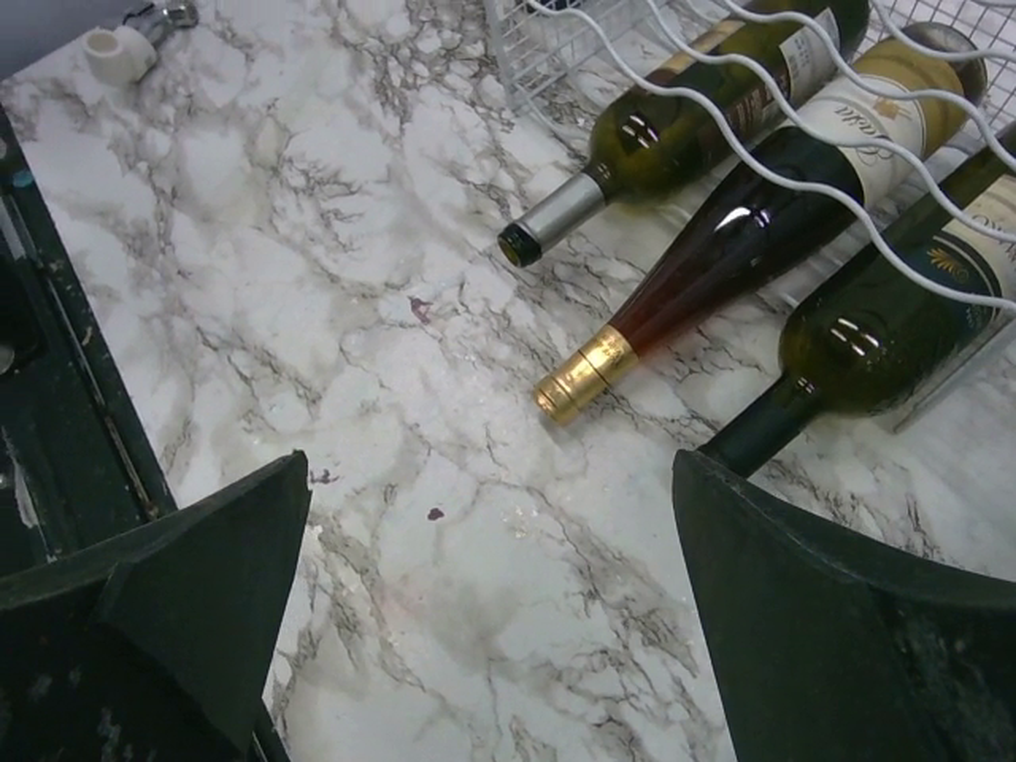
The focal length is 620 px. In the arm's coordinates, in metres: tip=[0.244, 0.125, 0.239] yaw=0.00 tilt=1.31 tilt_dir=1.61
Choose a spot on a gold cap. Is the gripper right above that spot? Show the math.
Gold cap: at (608, 356)
Spot straight below the gripper: (562, 586)
Gap right in the picture ~ 0.035 m
Gap up in the picture ~ 0.123 m
Picture right, in the arm's axes = (cos(yaw), sin(yaw)) = (cos(0.00), sin(0.00)) = (1.000, 0.000)
Picture up, in the arm's axes = (-sin(yaw), cos(yaw)) = (0.000, 1.000)
Move = gap right * picture right + gap up * picture up = 0.035 * (1.000, 0.000) + 0.123 * (0.000, 1.000) = (0.035, 0.123) m
Target = tip + move = (0.244, 0.125) + (0.035, 0.123) = (0.279, 0.248) m
Distance to move = sqrt(0.035**2 + 0.123**2) = 0.128 m
Lined up (within 0.02 m)? 0.128 >= 0.02, so no
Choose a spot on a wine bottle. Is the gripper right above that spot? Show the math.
Wine bottle: at (862, 342)
Spot straight below the gripper: (562, 586)
Gap right in the picture ~ 0.161 m
Gap up in the picture ~ 0.104 m
Picture right, in the arm's axes = (cos(yaw), sin(yaw)) = (cos(0.00), sin(0.00)) = (1.000, 0.000)
Picture up, in the arm's axes = (-sin(yaw), cos(yaw)) = (0.000, 1.000)
Move = gap right * picture right + gap up * picture up = 0.161 * (1.000, 0.000) + 0.104 * (0.000, 1.000) = (0.161, 0.104) m
Target = tip + move = (0.244, 0.125) + (0.161, 0.104) = (0.405, 0.229) m
Distance to move = sqrt(0.161**2 + 0.104**2) = 0.192 m
Lined up (within 0.02 m)? 0.192 >= 0.02, so no
